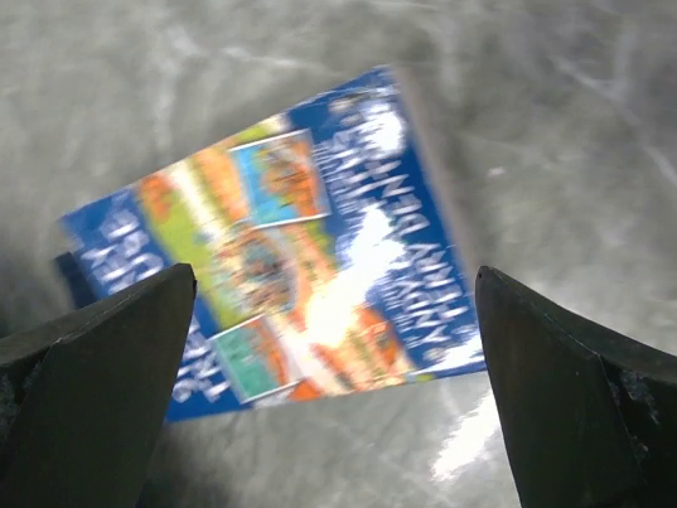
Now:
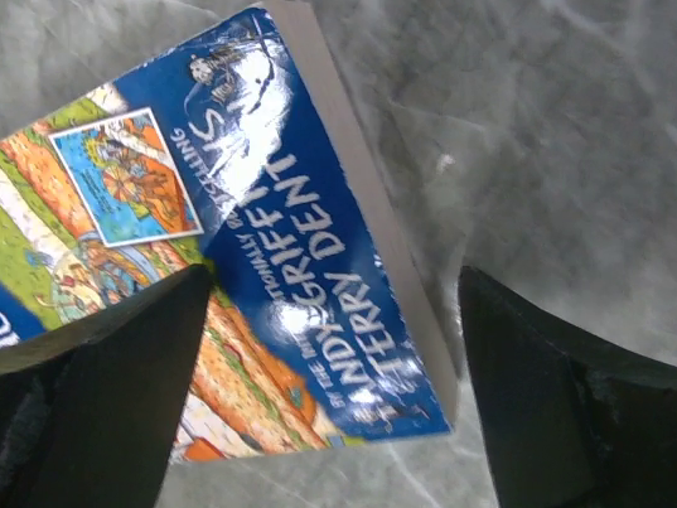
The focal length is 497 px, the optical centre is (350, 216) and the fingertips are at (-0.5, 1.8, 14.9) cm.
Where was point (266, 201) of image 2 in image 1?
[375, 192]
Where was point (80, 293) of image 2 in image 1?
[228, 264]
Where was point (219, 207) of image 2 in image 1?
[340, 197]
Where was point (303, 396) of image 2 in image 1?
[387, 339]
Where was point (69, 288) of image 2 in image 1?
[221, 260]
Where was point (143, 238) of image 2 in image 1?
[282, 221]
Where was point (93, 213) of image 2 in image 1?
[249, 203]
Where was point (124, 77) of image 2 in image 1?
[292, 109]
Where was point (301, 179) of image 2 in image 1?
[403, 176]
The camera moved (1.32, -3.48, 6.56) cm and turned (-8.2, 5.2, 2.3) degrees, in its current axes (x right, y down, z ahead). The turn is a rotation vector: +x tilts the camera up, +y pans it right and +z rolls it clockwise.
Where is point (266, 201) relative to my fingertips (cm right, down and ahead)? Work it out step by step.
Match in image 1: (375, 192)
Lens distortion: small
With the camera's turn undone = (375, 192) rotated by (8.2, -5.2, -2.3) degrees = (327, 120)
Shift in y = 120 - 201 = -81 px
Pixels from centre = 120 - 216 = -96 px
Depth = (focal length · move down - pixels from centre · move ahead) / shift = (497 · (-3.48) - (-96) · 6.56) / (-81) = (-1729.56 - (-629.76)) / (-81) = -1099.8 / (-81) = 13.6 cm
Right of the camera = (x - centre x) · depth / focal length = (266 - 350) · 13.6 / 497 = -2.3 cm
Down from the camera = (y - centre y) · depth / focal length = (201 - 216) · 13.6 / 497 = -0.4 cm
Offset = (right, down, depth) - fingertips = (-2.3, -0.4, 13.6) - (-0.5, 1.8, 14.9) = (-1.8, -2.2, -1.3) cm
Between the fingers? no
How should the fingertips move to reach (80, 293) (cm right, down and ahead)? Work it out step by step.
Match in image 1: (228, 264)
Lens distortion: small
With the camera's turn undone = (228, 264) rotated by (8.2, -5.2, -2.3) degrees = (180, 199)
Shift in x = 180 - 80 = 100 px
Pixels from centre = 180 - 350 = -170 px
Depth = (focal length · move right - pixels from centre · move ahead) / shift = (497 · 1.32 - (-170) · 6.56) / 100 = (656.04 - (-1115.2)) / 100 = 1771.24 / 100 = 17.7 cm
Right of the camera = (x - centre x) · depth / focal length = (80 - 350) · 17.7 / 497 = -9.6 cm
Down from the camera = (y - centre y) · depth / focal length = (293 - 216) · 17.7 / 497 = 2.7 cm
Offset = (right, down, depth) - fingertips = (-9.6, 2.7, 17.7) - (-0.5, 1.8, 14.9) = (-9.1, 0.9, 2.8) cm
Between the fingers? no
